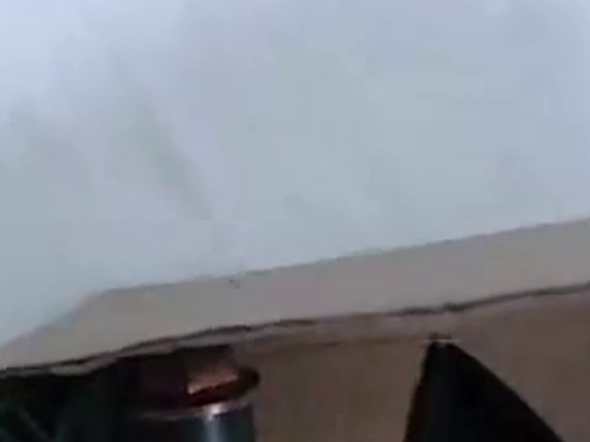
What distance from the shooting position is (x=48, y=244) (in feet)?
0.498

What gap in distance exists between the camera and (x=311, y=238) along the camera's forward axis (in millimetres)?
166

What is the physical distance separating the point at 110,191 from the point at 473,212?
0.065 m

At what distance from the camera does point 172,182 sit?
6.22 inches

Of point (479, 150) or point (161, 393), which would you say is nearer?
point (161, 393)

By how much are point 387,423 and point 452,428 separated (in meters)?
0.063

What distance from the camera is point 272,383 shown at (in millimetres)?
165

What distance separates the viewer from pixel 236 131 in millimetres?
161

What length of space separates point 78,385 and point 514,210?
0.301 ft

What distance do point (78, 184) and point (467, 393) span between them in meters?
0.072

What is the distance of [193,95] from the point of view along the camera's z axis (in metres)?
0.158

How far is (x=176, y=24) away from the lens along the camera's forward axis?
0.155 m

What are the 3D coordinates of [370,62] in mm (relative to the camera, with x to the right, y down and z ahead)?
(13, -27, 167)

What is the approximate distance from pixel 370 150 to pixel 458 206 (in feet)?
0.063

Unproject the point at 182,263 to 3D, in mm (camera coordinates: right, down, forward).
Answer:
(-19, 7, 159)

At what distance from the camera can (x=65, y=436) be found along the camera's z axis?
111mm

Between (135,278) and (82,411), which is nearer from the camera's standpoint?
(82,411)

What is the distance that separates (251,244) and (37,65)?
4.6cm

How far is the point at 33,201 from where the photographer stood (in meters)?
0.151

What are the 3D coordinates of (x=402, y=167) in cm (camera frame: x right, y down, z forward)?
(1.9, -0.9, 17.1)
